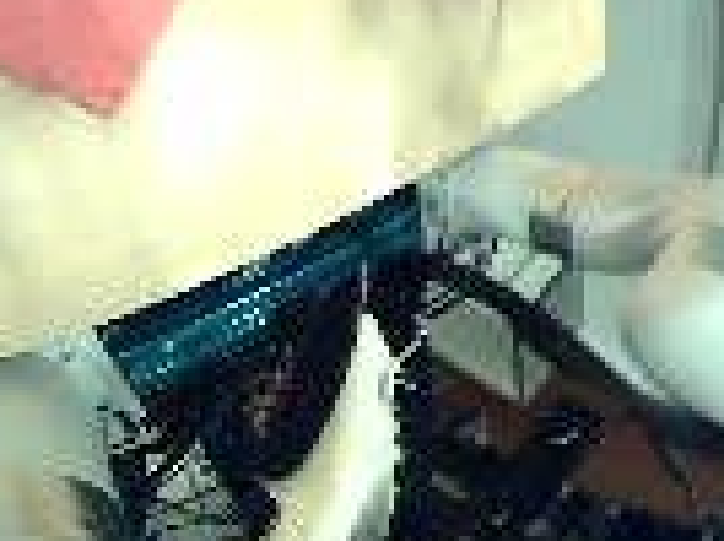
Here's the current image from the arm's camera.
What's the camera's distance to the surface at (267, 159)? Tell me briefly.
The surface at (267, 159) has a depth from the camera of 0.266 metres.
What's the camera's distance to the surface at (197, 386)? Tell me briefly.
The surface at (197, 386) has a depth from the camera of 0.381 metres.
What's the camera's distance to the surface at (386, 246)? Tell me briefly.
The surface at (386, 246) has a depth from the camera of 0.444 metres.
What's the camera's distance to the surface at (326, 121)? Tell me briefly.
The surface at (326, 121) has a depth from the camera of 0.279 metres.
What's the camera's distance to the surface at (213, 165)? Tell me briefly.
The surface at (213, 165) has a depth from the camera of 0.246 metres.
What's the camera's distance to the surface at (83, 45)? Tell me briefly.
The surface at (83, 45) has a depth from the camera of 0.152 metres.
